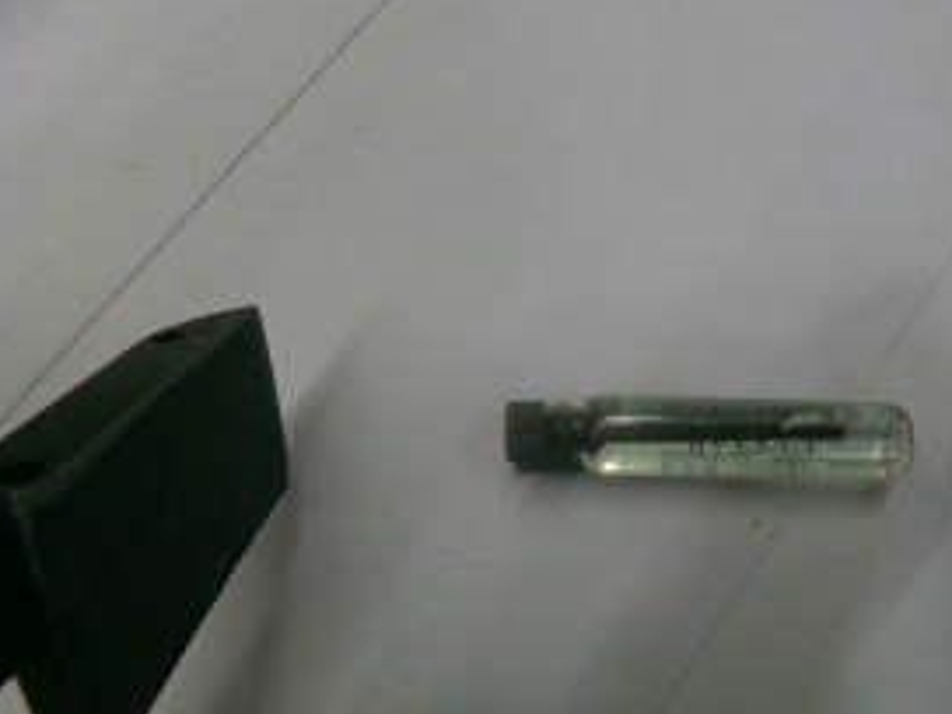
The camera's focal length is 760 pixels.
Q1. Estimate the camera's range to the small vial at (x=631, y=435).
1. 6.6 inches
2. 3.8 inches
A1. 2. 3.8 inches

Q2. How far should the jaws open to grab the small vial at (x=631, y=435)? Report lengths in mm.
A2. 10 millimeters

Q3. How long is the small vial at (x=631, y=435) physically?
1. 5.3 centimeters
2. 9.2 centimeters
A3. 1. 5.3 centimeters

